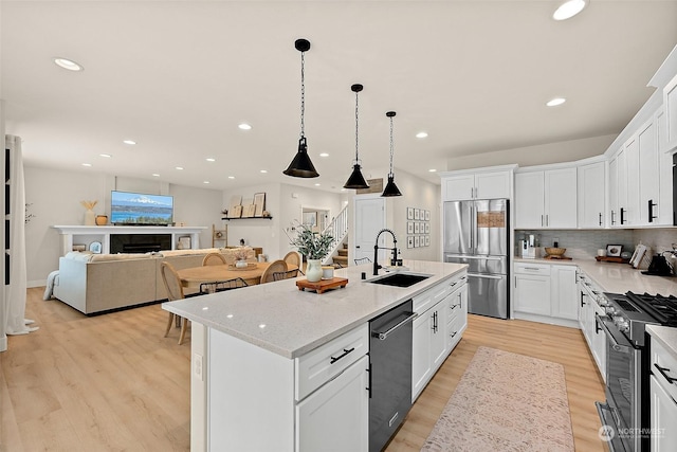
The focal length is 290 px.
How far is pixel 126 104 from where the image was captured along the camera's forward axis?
127 inches

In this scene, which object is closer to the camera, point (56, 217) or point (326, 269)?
point (326, 269)

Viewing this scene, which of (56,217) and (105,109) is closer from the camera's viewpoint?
(105,109)

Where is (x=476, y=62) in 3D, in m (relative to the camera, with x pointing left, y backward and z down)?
(-1.13, -2.38, -1.34)

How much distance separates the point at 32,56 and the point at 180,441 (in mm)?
3147

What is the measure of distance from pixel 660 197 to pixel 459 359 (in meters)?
2.18

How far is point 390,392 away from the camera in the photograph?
180 cm

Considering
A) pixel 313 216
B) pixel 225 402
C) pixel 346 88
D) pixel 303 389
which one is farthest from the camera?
pixel 313 216

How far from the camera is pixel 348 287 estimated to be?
2271 mm

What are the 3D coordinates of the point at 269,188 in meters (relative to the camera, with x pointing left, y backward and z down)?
(2.16, -9.05, -1.15)

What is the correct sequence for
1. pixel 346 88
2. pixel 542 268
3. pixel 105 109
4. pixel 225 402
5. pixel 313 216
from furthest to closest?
pixel 313 216 > pixel 542 268 > pixel 105 109 > pixel 346 88 > pixel 225 402

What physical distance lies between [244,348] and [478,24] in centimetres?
243

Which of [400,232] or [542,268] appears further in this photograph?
[400,232]

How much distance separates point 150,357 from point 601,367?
172 inches

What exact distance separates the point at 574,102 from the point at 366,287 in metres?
3.02

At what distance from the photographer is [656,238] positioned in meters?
3.24

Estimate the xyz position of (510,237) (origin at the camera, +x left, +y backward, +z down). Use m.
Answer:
(-2.60, -4.38, 0.18)

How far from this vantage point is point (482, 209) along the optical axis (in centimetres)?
458

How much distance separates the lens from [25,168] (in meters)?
6.73

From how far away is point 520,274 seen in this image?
4.33 metres

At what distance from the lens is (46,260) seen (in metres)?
6.96

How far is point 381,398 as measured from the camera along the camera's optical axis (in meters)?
1.69

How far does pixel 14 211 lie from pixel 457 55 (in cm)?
548
